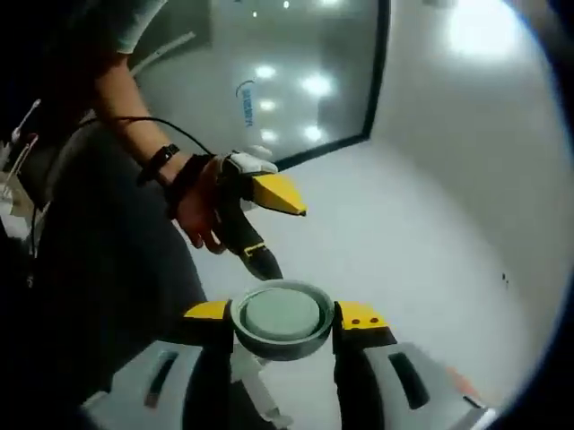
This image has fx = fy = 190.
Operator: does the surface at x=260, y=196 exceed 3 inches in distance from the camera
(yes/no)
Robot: Yes
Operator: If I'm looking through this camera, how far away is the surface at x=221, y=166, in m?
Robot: 0.195 metres
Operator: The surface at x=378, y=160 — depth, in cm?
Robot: 126.6 centimetres
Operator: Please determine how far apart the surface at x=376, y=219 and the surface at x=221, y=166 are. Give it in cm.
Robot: 93.8 centimetres
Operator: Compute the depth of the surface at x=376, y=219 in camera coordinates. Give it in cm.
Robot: 94.3 centimetres
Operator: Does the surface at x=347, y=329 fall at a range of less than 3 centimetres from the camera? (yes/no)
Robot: No
